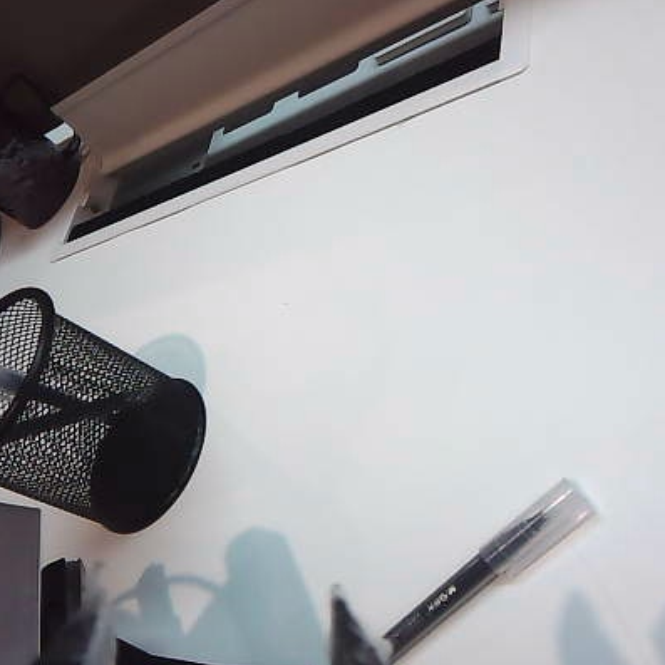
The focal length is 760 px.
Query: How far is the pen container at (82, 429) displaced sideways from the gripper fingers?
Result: left 86 mm
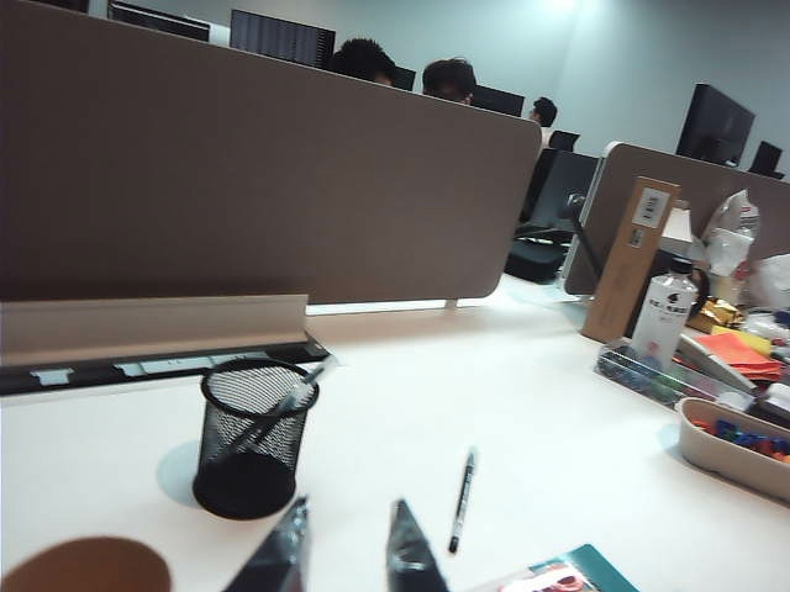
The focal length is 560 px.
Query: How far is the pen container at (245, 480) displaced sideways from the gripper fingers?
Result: left 116 mm
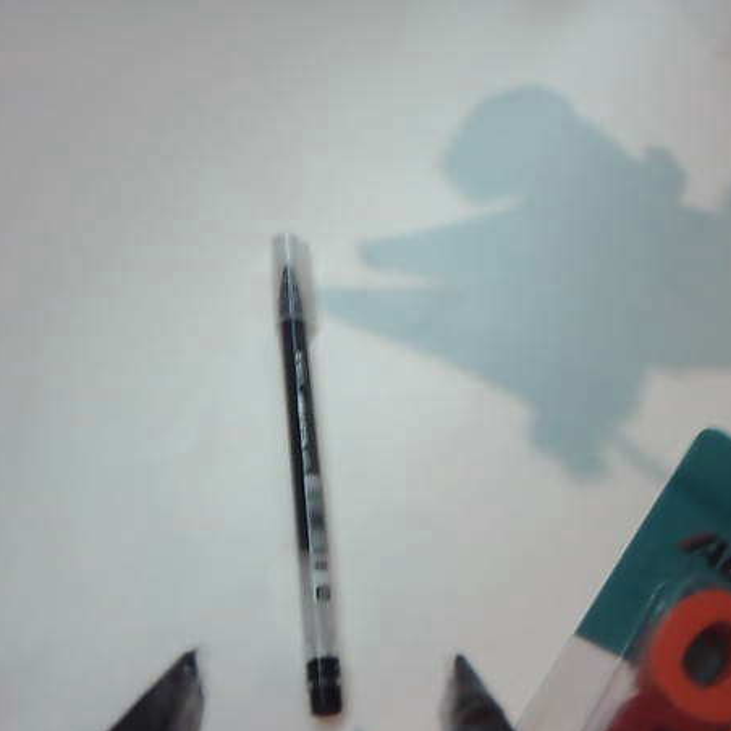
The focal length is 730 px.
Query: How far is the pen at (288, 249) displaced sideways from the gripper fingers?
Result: left 28 mm
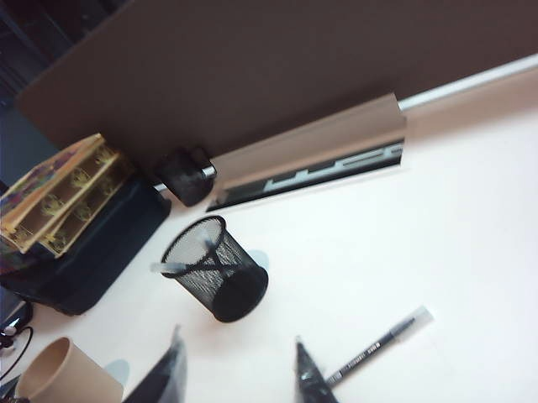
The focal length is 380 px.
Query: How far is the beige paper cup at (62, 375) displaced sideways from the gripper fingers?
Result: left 213 mm
